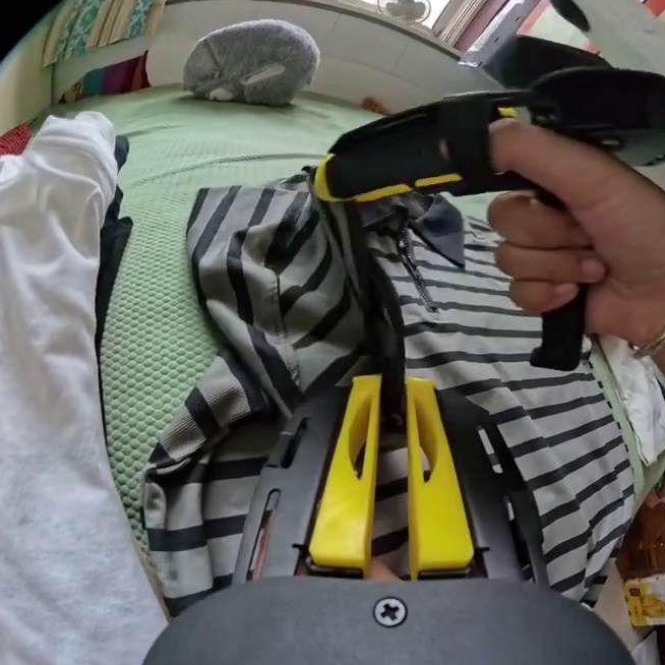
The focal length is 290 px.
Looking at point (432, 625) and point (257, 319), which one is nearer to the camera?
point (432, 625)

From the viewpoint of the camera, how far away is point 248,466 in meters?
0.159

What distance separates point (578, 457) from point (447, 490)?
27.2cm

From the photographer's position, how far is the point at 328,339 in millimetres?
204

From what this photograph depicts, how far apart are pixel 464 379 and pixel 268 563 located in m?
0.220

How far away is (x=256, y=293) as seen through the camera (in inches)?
8.09

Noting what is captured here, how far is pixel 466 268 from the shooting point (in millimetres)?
347

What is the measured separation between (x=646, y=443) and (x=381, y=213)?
0.539 meters

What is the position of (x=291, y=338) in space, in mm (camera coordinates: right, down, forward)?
(-29, 3, 202)

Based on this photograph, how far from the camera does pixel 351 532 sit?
0.059 meters

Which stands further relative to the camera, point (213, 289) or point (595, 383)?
point (595, 383)

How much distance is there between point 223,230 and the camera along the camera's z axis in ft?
0.794

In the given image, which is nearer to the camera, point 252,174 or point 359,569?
point 359,569

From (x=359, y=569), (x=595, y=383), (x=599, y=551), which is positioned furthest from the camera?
(x=595, y=383)

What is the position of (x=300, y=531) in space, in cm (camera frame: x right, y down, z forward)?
(-1.0, 4.9, 6.1)

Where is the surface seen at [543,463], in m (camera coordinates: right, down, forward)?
(0.186, 0.110, 0.187)

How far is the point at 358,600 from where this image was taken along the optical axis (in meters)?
0.039

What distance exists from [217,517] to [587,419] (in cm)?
38.4

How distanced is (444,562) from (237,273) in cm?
20.8

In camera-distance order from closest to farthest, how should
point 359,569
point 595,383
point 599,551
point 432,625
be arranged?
1. point 432,625
2. point 359,569
3. point 599,551
4. point 595,383

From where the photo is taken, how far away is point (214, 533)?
13.4 cm

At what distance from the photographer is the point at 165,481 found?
0.434 ft

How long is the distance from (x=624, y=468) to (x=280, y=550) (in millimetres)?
422
